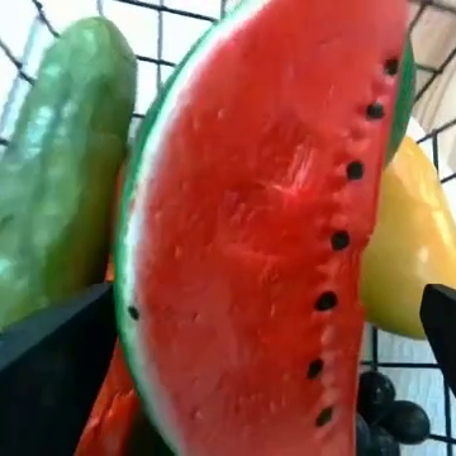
In the gripper's frame, where vertically is the cucumber at (42, 247) compared with the gripper's line of pointing? Answer in a sentence. -> Go 8 millimeters up.
What's the lateral misalignment of the yellow fruit relative to the jaws? Tell me briefly. -> 54 millimeters to the right, approximately.
How much do I need to move up or down, in my own frame, to center the gripper on the watermelon slice at (250, 190)? Answer in a sentence. -> Nudge it 35 millimeters up.
How far must the arm move sideways so the gripper is aligned with the watermelon slice at (250, 190)? Tell me briefly. -> About 9 millimeters to the left.
Which direction and how far sideways to align the fingertips with the cucumber at (42, 247)? Tell me briefly. -> For the cucumber at (42, 247): 72 millimeters to the left.
Depth estimate for the cucumber at (42, 247), please. Tell me briefly. -> Roughly 125 millimeters.
